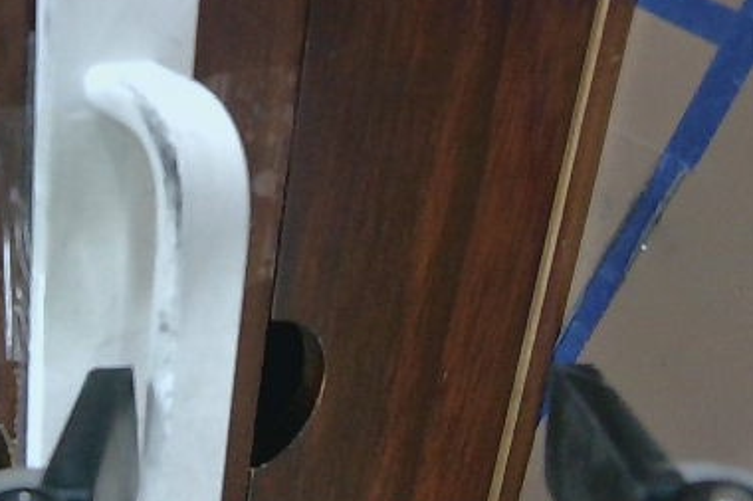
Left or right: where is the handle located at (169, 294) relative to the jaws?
left
